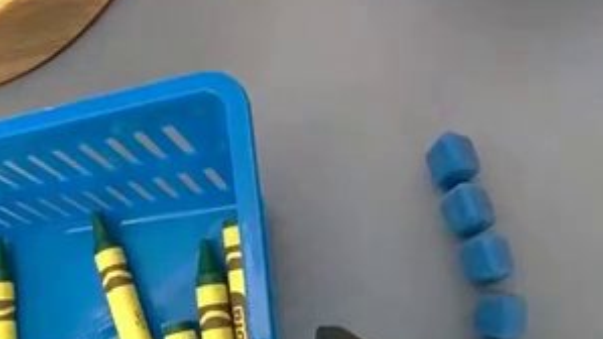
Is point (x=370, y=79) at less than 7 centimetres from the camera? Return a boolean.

False

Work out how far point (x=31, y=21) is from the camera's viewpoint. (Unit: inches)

Somewhere near 7.3 inches.

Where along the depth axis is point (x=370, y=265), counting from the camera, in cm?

It's roughly 17.4 centimetres from the lens.

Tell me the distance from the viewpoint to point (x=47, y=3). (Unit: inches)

About 7.2 inches from the camera.

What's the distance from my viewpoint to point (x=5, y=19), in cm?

Somewhere near 17.7 centimetres.

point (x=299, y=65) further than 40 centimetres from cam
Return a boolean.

False

